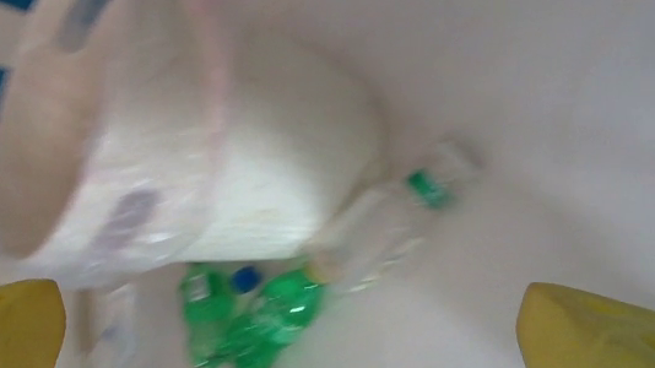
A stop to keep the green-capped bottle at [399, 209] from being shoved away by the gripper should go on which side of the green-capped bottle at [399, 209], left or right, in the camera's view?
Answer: right
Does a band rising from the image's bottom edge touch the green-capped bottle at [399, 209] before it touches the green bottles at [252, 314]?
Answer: no
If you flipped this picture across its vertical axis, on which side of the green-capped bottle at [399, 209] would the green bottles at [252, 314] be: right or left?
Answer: right
